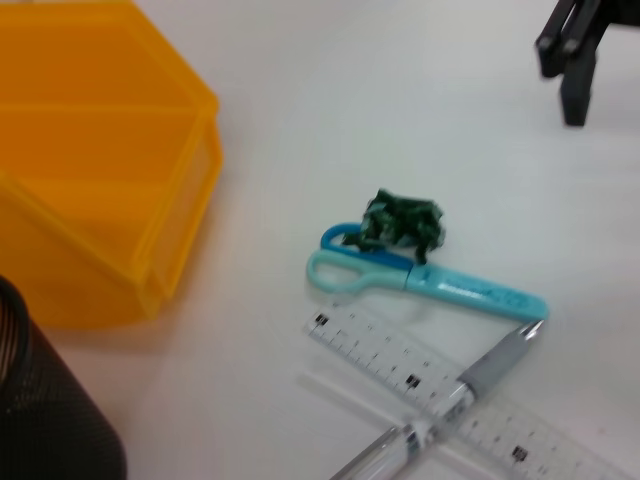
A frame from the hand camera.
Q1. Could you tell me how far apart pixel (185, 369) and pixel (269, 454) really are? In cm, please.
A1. Approximately 6.3 cm

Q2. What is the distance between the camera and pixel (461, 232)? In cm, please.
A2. Approximately 34.4 cm

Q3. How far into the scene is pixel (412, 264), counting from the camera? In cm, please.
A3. Approximately 31.9 cm

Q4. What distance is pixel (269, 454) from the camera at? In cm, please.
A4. Approximately 26.8 cm

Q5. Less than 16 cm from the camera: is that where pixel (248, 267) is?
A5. No

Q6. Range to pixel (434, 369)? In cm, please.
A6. Approximately 28.5 cm

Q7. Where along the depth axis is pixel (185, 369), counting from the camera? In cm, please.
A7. Approximately 30.1 cm

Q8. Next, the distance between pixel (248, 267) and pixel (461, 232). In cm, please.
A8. Approximately 12.2 cm

